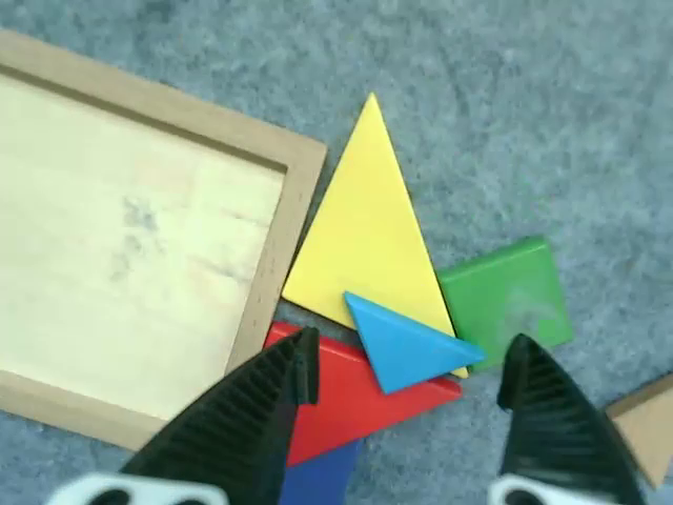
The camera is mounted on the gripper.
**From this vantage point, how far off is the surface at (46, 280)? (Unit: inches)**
From the viewpoint of this photo, the surface at (46, 280) is 6.3 inches away.

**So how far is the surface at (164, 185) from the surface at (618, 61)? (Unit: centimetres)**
Measured point to point, the surface at (164, 185) and the surface at (618, 61) are 14.4 centimetres apart.

